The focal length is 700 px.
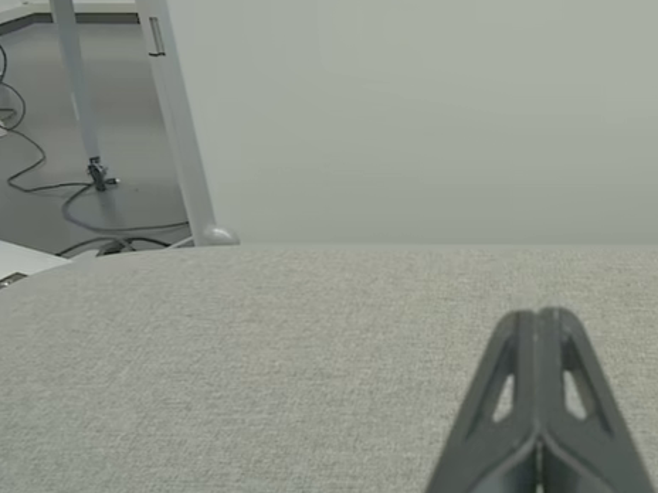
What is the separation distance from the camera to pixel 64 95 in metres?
2.029

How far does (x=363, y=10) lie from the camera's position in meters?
0.586

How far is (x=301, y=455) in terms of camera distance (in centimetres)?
27.5

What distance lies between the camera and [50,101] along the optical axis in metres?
1.985

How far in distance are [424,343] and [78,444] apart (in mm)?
148

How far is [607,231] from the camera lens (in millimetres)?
610

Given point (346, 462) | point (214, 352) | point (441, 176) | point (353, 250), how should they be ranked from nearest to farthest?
point (346, 462), point (214, 352), point (353, 250), point (441, 176)

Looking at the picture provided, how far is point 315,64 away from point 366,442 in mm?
419

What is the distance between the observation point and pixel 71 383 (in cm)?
34.7

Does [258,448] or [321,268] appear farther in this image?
[321,268]

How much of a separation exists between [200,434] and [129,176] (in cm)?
125.1

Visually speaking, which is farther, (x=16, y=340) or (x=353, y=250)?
(x=353, y=250)

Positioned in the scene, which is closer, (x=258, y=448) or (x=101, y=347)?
(x=258, y=448)

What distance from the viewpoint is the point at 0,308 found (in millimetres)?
446

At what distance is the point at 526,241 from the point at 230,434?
421 millimetres

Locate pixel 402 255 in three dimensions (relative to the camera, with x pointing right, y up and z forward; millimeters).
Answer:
(44, -5, 421)

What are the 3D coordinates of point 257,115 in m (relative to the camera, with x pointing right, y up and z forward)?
(-0.060, 0.117, 0.663)

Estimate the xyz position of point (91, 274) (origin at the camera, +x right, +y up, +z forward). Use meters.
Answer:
(-0.138, -0.017, 0.463)

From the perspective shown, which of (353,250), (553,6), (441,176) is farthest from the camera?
(441,176)

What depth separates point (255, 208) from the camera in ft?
2.343

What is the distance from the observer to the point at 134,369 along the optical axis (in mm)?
348

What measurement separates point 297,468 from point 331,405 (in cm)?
3.6

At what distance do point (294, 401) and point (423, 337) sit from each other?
0.068m
